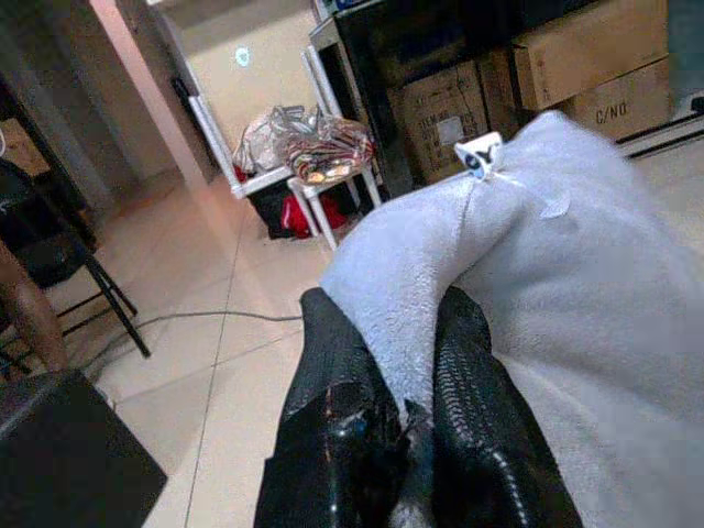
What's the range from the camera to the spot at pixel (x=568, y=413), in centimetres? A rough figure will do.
~10 cm
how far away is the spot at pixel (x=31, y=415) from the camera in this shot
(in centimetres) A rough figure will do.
~78 cm
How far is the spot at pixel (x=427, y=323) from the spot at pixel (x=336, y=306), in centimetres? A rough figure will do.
~2 cm
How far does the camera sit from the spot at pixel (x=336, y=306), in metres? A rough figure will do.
~0.08 m
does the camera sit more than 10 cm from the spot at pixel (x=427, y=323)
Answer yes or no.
No
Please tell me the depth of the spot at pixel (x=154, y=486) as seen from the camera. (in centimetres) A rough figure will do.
~92 cm
